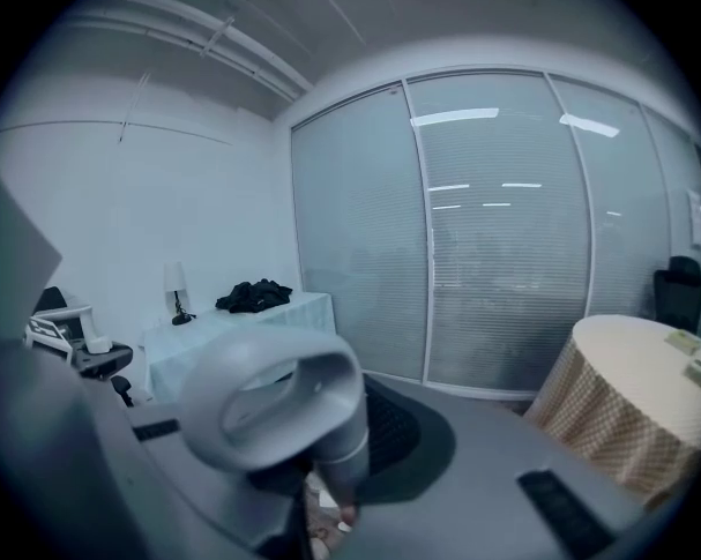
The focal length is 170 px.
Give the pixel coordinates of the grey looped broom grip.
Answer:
[273, 408]

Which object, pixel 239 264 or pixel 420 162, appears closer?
pixel 420 162

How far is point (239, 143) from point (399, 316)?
1.966m

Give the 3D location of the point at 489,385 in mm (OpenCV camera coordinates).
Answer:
(1012, 759, 945)

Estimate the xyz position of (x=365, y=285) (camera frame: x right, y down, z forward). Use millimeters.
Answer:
(111, 43, 1278)

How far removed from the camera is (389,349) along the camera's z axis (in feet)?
4.190

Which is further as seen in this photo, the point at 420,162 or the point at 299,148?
the point at 299,148

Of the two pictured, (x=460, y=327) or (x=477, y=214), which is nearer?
(x=477, y=214)

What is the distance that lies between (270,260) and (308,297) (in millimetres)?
571

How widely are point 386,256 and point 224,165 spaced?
1.470 meters

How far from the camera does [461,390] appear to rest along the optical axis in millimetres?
1027

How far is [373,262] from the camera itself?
3.995ft

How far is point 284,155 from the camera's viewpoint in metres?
1.394

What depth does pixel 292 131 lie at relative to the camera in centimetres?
133.5

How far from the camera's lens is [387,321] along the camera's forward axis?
124.9 cm

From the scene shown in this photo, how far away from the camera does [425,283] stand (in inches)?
42.41

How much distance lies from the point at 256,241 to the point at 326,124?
116.9cm

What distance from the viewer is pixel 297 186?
1.411m
